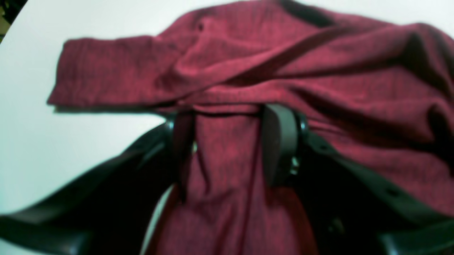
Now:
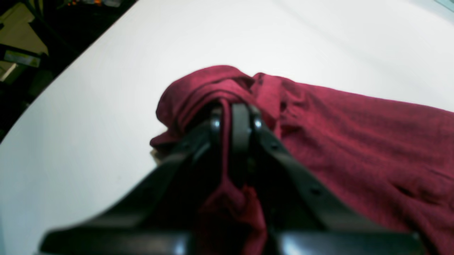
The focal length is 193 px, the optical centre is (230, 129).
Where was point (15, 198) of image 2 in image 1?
out of view
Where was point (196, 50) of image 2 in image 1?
out of view
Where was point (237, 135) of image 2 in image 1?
moved
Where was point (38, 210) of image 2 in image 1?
out of view
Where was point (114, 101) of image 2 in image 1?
[57, 39]
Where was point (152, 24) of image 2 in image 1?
out of view
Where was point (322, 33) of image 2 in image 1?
out of view
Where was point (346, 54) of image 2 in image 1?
out of view
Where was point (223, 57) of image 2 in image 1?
out of view
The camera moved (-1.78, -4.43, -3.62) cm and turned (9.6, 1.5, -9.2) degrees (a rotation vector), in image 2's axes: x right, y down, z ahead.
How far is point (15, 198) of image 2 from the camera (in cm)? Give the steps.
Match in image 1: out of view, so can't triangulate
Depth ≈ 16.3 cm
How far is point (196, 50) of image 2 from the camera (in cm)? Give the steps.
Match in image 1: out of view, so can't triangulate
Depth ≈ 25.9 cm
